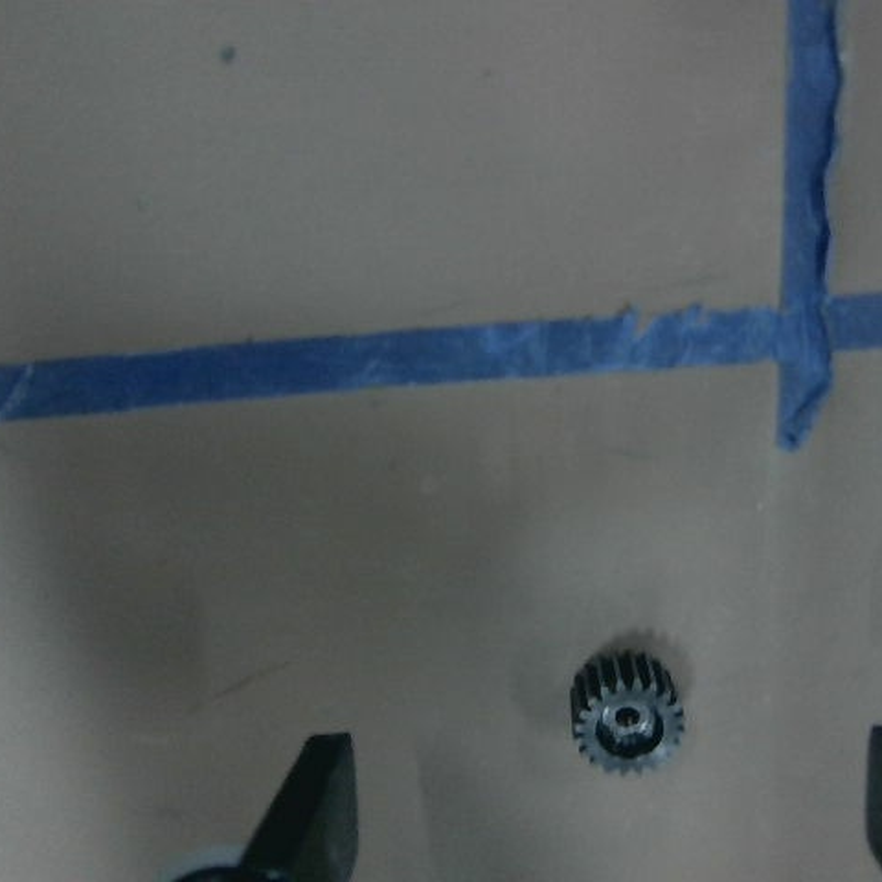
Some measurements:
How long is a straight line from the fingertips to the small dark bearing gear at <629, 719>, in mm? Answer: It measures 11 mm.
